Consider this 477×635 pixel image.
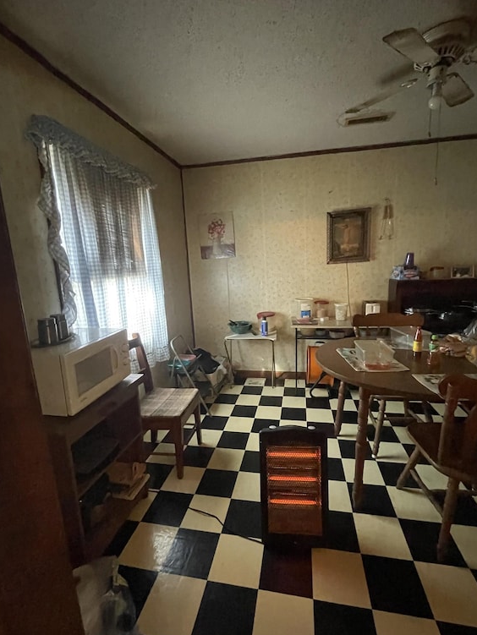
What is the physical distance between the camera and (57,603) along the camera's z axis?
0.51 meters

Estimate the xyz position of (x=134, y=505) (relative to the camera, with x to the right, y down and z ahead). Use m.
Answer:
(-0.56, 1.01, 1.58)

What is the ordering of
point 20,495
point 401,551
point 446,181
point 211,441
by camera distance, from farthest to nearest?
point 446,181, point 211,441, point 401,551, point 20,495

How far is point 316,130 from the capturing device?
97.0 inches

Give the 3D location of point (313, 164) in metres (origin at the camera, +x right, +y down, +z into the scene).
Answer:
(0.78, -1.59, 2.99)

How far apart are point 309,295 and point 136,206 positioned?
197cm

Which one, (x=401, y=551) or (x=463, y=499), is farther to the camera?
(x=463, y=499)

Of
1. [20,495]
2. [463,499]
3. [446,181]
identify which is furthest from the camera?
[446,181]

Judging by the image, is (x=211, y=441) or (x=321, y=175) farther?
(x=321, y=175)

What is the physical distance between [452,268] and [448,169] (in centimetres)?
96

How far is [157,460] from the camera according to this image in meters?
2.07

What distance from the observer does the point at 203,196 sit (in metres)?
3.24

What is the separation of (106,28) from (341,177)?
236 cm

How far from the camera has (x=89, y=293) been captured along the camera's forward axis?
1752 mm

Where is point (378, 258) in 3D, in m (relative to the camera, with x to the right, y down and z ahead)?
(1.48, -0.63, 3.05)

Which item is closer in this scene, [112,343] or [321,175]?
[112,343]

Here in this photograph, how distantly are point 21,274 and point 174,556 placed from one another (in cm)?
151

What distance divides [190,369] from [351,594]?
1875 millimetres

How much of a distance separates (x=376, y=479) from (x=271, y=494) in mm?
834

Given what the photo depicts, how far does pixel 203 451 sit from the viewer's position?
84.1 inches

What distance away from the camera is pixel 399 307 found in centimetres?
282

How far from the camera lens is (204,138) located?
2520 mm

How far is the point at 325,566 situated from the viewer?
50.9 inches
